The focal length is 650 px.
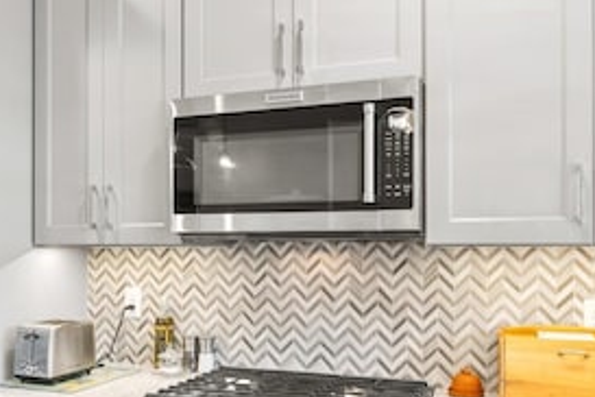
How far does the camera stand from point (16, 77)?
7.72ft

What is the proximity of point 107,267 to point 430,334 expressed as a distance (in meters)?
1.34

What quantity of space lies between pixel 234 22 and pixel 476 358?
1.36 meters

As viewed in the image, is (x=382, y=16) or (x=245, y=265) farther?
(x=245, y=265)

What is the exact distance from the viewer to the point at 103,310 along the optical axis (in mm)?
2650

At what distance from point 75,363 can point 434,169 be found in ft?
4.55

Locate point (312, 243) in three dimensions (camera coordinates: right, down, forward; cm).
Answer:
(5, 17, 236)

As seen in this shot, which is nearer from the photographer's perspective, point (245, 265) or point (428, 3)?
point (428, 3)

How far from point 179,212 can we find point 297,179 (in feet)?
1.35

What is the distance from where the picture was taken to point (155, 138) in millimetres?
2266

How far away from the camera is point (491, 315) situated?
215cm

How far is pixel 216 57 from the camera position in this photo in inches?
86.3

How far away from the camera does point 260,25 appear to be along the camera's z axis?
2.15 m

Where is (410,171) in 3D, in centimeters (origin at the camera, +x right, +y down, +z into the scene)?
(32, -7, 189)

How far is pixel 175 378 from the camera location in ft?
7.60

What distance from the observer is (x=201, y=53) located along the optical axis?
7.26 feet

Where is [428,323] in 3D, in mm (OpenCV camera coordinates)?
(441, 432, 2213)

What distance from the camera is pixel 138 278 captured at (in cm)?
261

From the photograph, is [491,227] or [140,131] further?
[140,131]

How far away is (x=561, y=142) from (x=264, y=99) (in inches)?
34.0

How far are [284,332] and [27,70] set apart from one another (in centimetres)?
135
